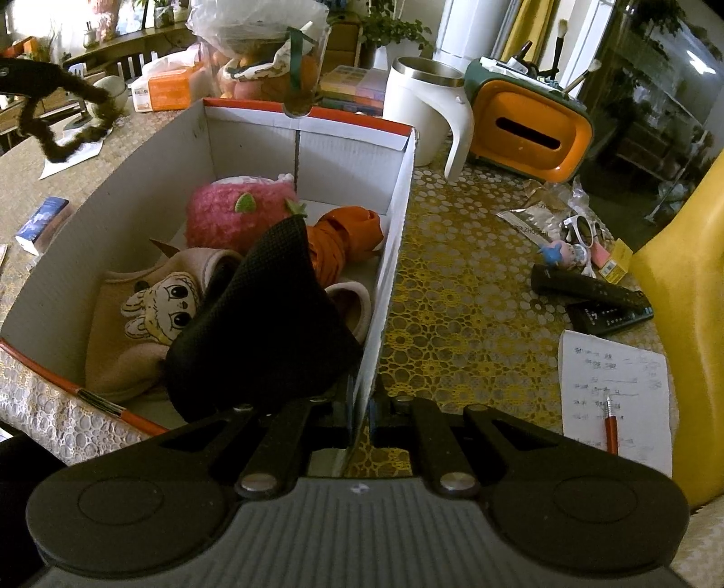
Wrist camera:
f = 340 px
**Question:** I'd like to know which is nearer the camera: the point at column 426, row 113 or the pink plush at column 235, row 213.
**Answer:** Going with the pink plush.

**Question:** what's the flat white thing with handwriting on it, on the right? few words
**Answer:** a sheet of paper

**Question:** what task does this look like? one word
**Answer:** Sorting

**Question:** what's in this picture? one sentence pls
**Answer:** A gripper is over a table with a patterned cloth, facing an open white box of soft items including a pink plush and a black piece, with household clutter around it.

